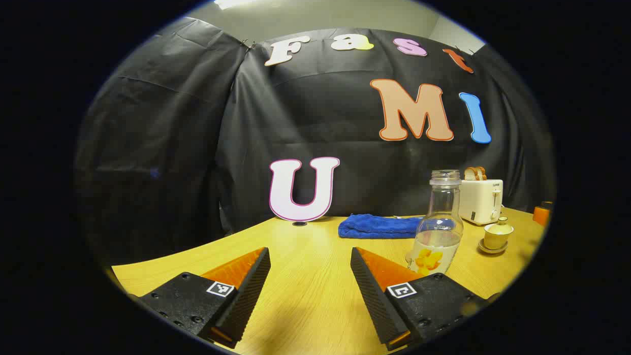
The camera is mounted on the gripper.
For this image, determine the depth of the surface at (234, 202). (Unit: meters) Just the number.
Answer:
0.829
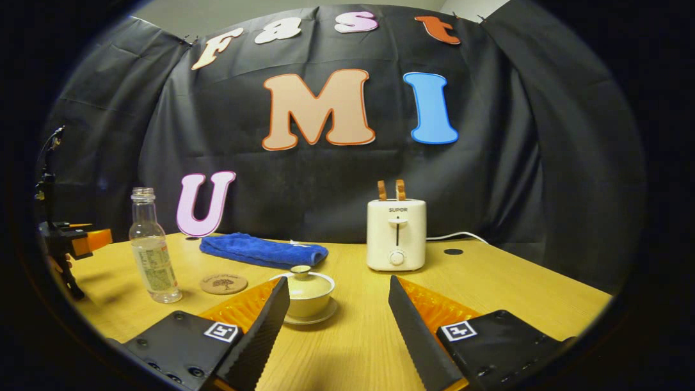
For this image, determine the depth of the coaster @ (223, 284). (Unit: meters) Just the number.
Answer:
0.300
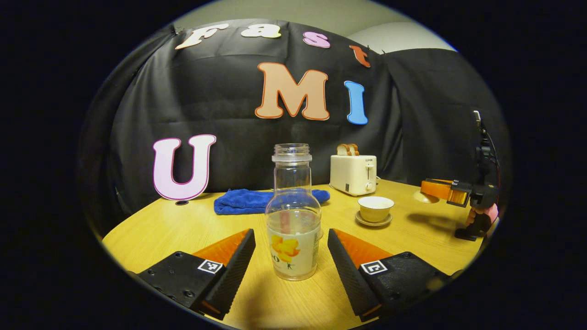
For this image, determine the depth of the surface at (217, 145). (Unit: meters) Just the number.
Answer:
0.571
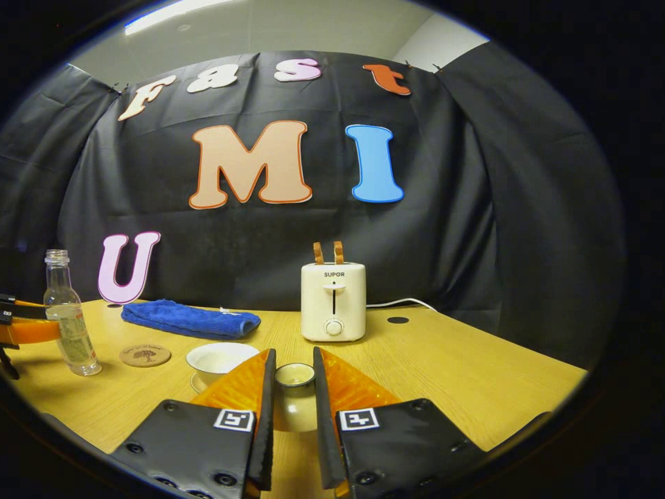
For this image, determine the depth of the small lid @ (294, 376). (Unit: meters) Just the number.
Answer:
0.111
